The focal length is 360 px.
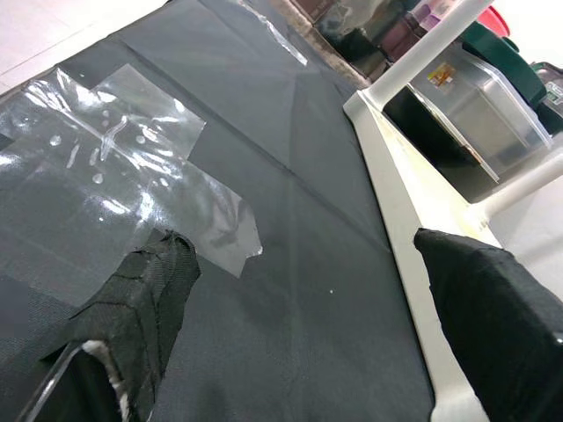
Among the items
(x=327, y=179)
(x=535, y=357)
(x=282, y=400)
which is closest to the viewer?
(x=535, y=357)

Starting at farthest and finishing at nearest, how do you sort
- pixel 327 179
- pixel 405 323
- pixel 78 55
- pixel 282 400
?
pixel 327 179
pixel 405 323
pixel 78 55
pixel 282 400

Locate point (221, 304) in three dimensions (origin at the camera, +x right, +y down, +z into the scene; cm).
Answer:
(-2.9, 4.2, 16.4)

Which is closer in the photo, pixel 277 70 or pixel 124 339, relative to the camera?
pixel 124 339

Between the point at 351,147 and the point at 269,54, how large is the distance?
0.508ft

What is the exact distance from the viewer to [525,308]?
65 mm

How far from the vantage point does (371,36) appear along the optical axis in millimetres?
1135

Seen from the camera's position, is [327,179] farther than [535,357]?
Yes

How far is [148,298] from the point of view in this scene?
0.228 ft

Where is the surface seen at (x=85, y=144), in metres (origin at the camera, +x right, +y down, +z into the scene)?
(-0.090, -0.031, 0.161)

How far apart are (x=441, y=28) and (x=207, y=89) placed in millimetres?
446

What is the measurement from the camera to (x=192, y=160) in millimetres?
209

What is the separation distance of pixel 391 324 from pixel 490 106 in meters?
0.768

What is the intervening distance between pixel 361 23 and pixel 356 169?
32.77 inches

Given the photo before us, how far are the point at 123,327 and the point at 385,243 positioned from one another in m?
0.294

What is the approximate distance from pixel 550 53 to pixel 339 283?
1204mm

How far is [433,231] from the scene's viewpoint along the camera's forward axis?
102 mm

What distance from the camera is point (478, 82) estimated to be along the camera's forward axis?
2.648 feet

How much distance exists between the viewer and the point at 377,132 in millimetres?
475

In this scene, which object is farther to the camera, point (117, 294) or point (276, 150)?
point (276, 150)

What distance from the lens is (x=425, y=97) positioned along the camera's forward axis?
92.6 cm

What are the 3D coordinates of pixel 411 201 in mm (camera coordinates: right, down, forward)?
(123, -11, 349)

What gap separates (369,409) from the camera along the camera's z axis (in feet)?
0.623
